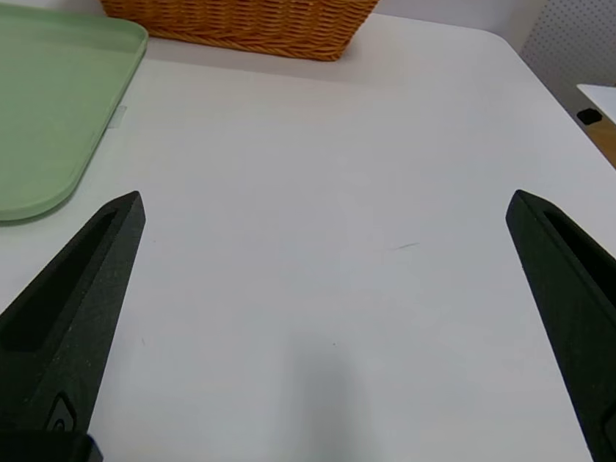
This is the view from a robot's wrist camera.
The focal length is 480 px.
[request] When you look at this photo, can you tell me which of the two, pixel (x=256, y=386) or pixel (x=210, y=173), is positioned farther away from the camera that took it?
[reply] pixel (x=210, y=173)
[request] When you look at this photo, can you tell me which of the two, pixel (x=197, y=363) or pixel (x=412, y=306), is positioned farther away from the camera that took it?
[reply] pixel (x=412, y=306)
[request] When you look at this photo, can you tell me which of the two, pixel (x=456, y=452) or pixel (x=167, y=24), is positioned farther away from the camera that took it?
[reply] pixel (x=167, y=24)
